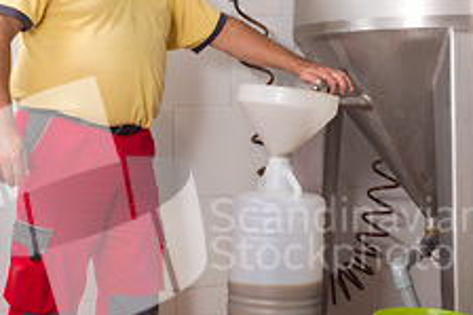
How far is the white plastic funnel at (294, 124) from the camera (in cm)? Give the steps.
Opposite edges: (238, 102), (338, 102)
Real span ≈ 25.4 cm
Apparent span = 338 - 238 = 100 px
Focal length ≈ 920 px
Depth = focal length × real span / apparent span = 920 × 25.4 / 100 = 233.7 cm
